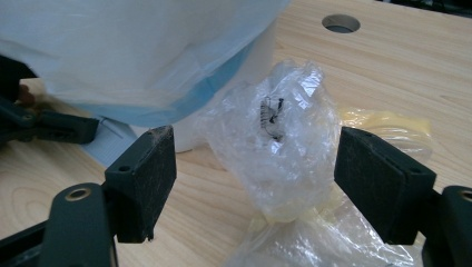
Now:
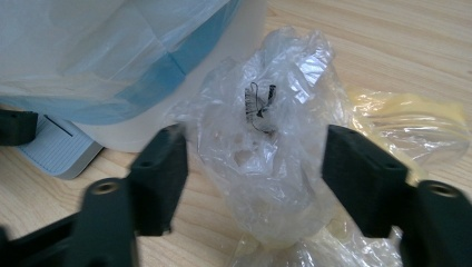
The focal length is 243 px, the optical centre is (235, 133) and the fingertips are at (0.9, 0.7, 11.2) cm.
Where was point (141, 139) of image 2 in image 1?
[181, 139]
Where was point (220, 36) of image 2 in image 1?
[240, 66]
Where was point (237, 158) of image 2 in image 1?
[251, 155]
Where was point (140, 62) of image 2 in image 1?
[189, 83]
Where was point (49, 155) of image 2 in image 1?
[105, 152]
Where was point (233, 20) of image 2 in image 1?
[249, 55]
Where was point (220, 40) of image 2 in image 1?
[240, 69]
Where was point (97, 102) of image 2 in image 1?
[156, 109]
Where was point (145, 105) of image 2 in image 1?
[186, 112]
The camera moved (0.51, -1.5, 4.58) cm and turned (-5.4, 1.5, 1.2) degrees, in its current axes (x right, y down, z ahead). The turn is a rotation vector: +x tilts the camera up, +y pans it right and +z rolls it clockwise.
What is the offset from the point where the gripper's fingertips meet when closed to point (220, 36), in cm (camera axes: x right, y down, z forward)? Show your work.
Same point in image 1: (240, 66)
Lens distortion: small, but there's too little parallax to triangulate reliably
Estimated depth ≈ 12.6 cm
Right of the camera = (x - centre x) · depth / focal length = (220 - 235) · 12.6 / 243 = -0.8 cm
Down from the camera = (y - centre y) · depth / focal length = (36 - 133) · 12.6 / 243 = -5.0 cm
Offset = (right, down, depth) - fingertips = (-0.8, -5.0, 12.6) - (0.9, 0.7, 11.2) = (-1.7, -5.7, 1.4) cm
Between the fingers? no
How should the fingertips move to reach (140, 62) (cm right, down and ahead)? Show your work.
Same point in image 1: (189, 83)
Lens distortion: small
With the camera's turn undone = (189, 83) rotated by (5.4, -1.5, -1.2) degrees = (180, 59)
Shift in x = 180 - 140 = 40 px
Pixels from centre = 180 - 235 = -55 px
Depth = (focal length · move right - pixels from centre · move ahead) / shift = (243 · 0.51 - (-55) · 4.58) / 40 = (123.93 - (-251.9)) / 40 = 375.83 / 40 = 9.4 cm
Right of the camera = (x - centre x) · depth / focal length = (140 - 235) · 9.4 / 243 = -3.7 cm
Down from the camera = (y - centre y) · depth / focal length = (62 - 133) · 9.4 / 243 = -2.7 cm
Offset = (right, down, depth) - fingertips = (-3.7, -2.7, 9.4) - (0.9, 0.7, 11.2) = (-4.6, -3.4, -1.8) cm
Between the fingers? no
